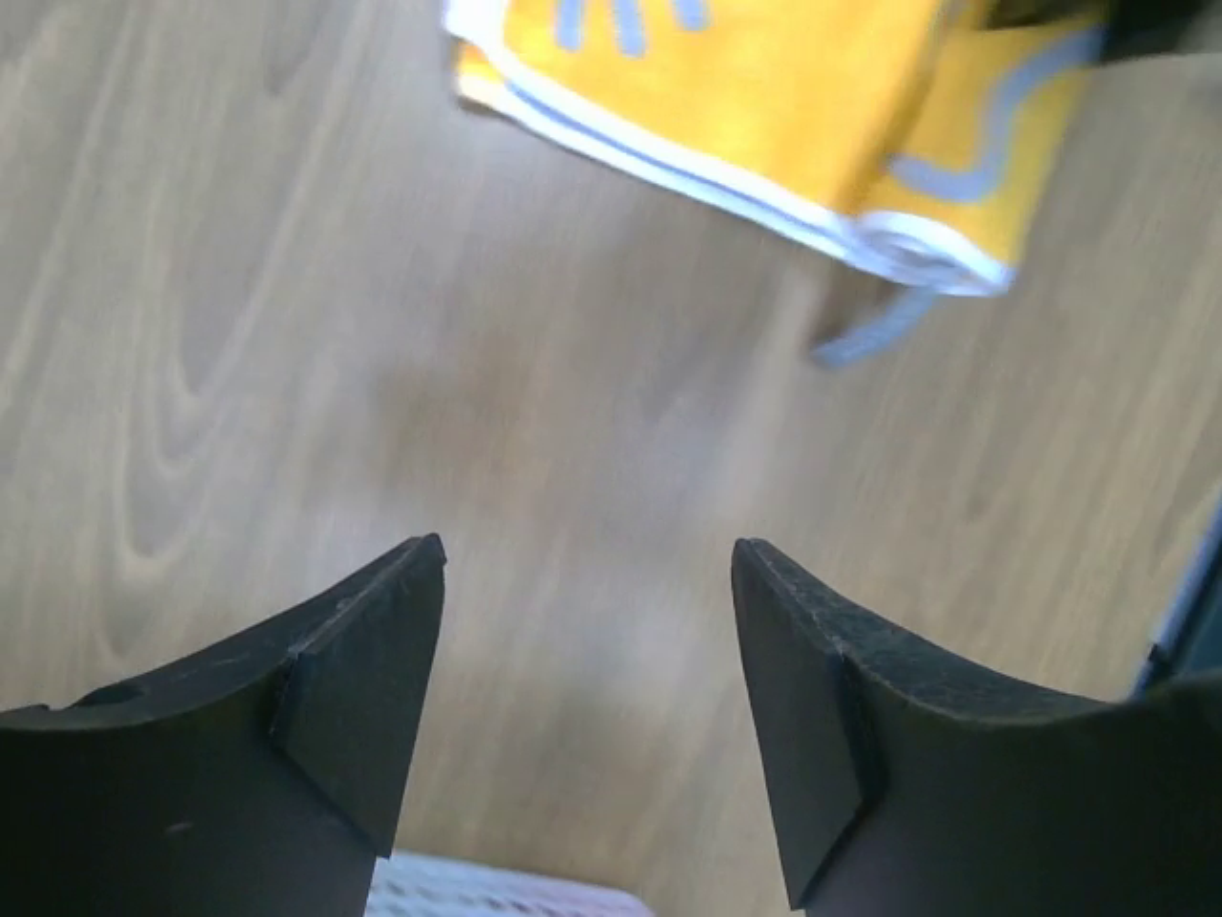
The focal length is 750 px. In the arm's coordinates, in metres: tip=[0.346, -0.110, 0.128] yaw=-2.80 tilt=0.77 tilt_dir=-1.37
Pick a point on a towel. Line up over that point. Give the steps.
Towel: pixel (884, 132)
Going straight down, the gripper lands at: (554, 471)
Gap right in the image ≈ 0.109 m
Gap up in the image ≈ 0.113 m
Image right, in the arm's axes = (cos(yaw), sin(yaw)) = (cos(-2.80), sin(-2.80)) = (-0.942, -0.335)
Image up, in the arm's axes = (-sin(yaw), cos(yaw)) = (0.335, -0.942)
Move = gap right × image right + gap up × image up = 0.109 × (-0.942, -0.335) + 0.113 × (0.335, -0.942) = (-0.065, -0.143) m
Goal = tip + move = (0.346, -0.110) + (-0.065, -0.143) = (0.281, -0.253) m
Length of the move = √((-0.065)² + (-0.143)²) = 0.157 m
Lined up already (within 0.02 m)? 0.157 ≥ 0.02, so no
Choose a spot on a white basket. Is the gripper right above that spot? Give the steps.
White basket: pixel (413, 887)
Going straight down, the gripper lands at: (554, 471)
Gap right in the image ≈ -0.053 m
Gap up in the image ≈ -0.150 m
Image right, in the arm's axes = (cos(yaw), sin(yaw)) = (cos(-2.80), sin(-2.80)) = (-0.942, -0.335)
Image up, in the arm's axes = (-sin(yaw), cos(yaw)) = (0.335, -0.942)
Move = gap right × image right + gap up × image up = -0.053 × (-0.942, -0.335) + (-0.150) × (0.335, -0.942) = (0.000, 0.159) m
Goal = tip + move = (0.346, -0.110) + (0.000, 0.159) = (0.346, 0.049) m
Length of the move = √(0.000² + 0.159²) = 0.159 m
Lined up (within 0.02 m)? 0.159 ≥ 0.02, so no
